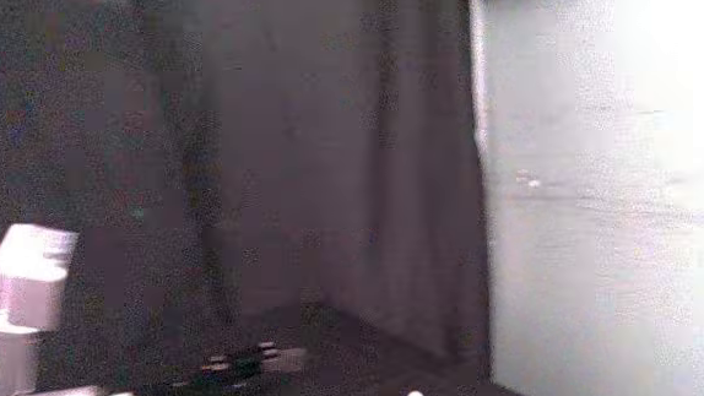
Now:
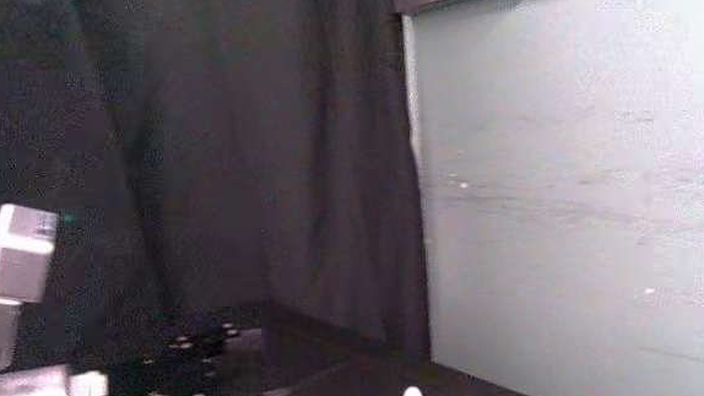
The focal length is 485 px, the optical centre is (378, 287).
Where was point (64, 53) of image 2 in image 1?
[122, 52]
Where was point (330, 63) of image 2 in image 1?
[391, 52]
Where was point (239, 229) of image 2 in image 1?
[294, 228]
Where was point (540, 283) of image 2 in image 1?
[618, 293]
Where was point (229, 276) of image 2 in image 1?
[284, 276]
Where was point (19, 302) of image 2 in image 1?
[31, 330]
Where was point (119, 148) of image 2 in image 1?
[175, 147]
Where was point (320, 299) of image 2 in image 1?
[376, 301]
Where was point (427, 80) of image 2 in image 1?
[496, 67]
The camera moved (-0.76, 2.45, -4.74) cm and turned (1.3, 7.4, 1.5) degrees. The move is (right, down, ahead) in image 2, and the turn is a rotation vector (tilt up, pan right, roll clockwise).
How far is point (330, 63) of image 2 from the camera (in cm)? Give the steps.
Match in image 1: (391, 52)
Lens distortion: small
Corrected for the turn = (391, 52) rotated by (-1.3, -7.4, -1.5) degrees = (322, 65)
Parallax in x = 322 - 330 = -8 px, too small to triangulate
Depth by eye ≈ 83.2 cm
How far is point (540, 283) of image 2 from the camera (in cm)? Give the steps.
Match in image 1: (618, 293)
Lens distortion: small
Corrected for the turn = (618, 293) rotated by (-1.3, -7.4, -1.5) degrees = (545, 298)
Parallax in y = 298 - 283 = 15 px
Pixels from centre = 298 - 287 = 11 px
Depth = (focal length × move down - pixels from centre × move ahead) / parallax = (485 × 2.45 - 11 × (-4.74)) / 15 = (1188.25 - (-52.14)) / 15 = 1240.39 / 15 = 82.7 cm
